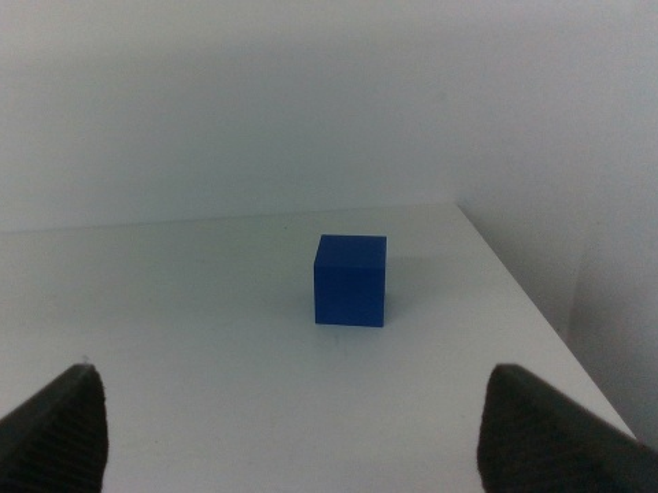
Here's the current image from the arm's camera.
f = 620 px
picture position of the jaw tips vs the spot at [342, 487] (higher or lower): higher
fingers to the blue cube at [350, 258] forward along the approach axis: 31.9 centimetres
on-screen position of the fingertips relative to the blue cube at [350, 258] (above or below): below
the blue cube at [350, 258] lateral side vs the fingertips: right
